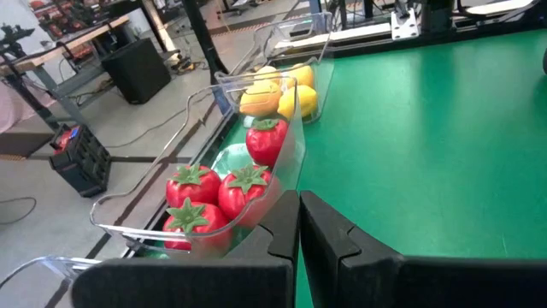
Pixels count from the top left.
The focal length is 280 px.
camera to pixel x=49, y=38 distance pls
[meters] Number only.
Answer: 3.30
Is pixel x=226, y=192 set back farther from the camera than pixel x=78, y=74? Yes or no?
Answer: no
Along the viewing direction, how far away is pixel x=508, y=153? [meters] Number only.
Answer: 0.31
